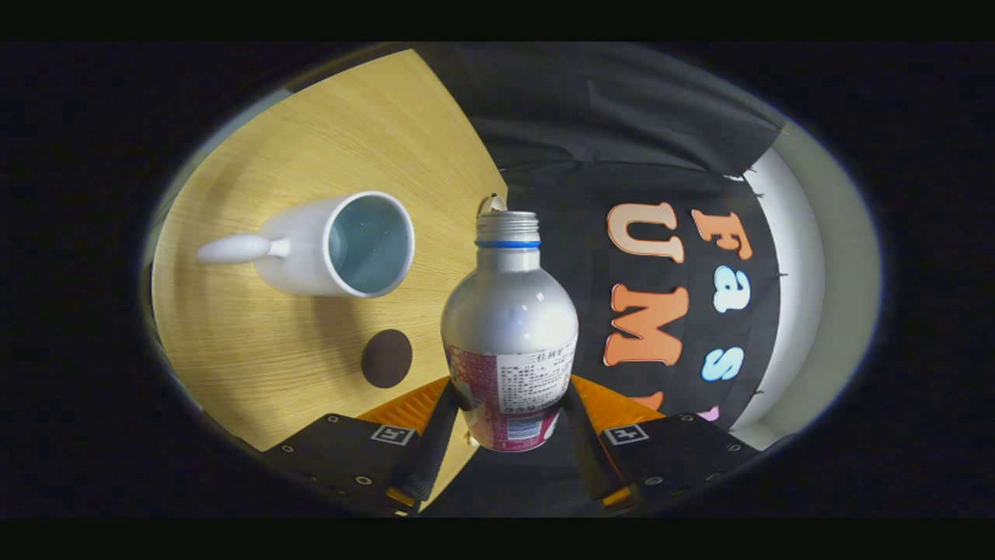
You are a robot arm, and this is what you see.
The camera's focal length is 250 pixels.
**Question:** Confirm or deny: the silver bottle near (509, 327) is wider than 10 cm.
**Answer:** no

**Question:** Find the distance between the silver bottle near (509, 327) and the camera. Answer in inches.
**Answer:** Close to 3.8 in.

